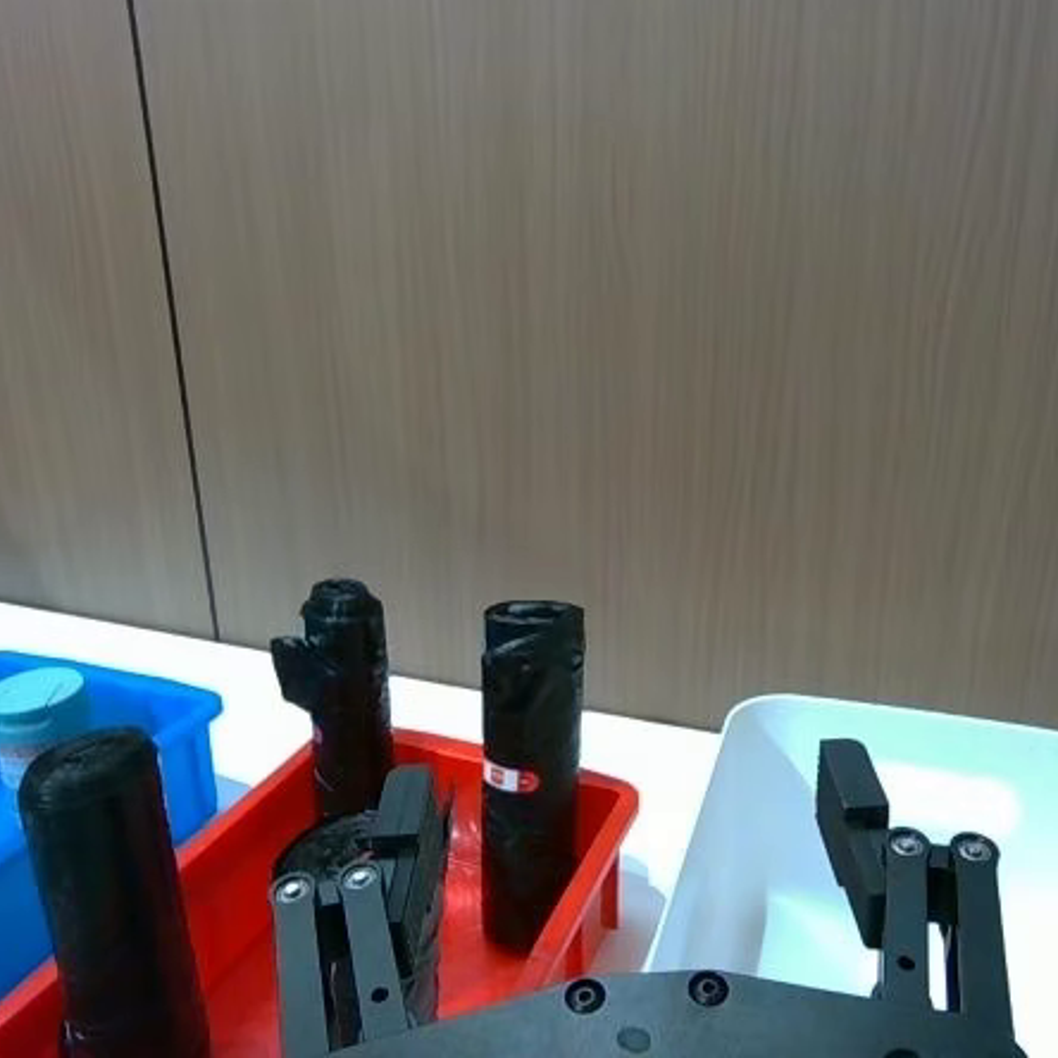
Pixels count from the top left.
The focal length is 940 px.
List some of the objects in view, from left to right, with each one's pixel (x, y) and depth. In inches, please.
1. black cylinder: [91, 808]; 11.8 in
2. black cylinder: [337, 670]; 17.4 in
3. black cylinder: [532, 661]; 16.1 in

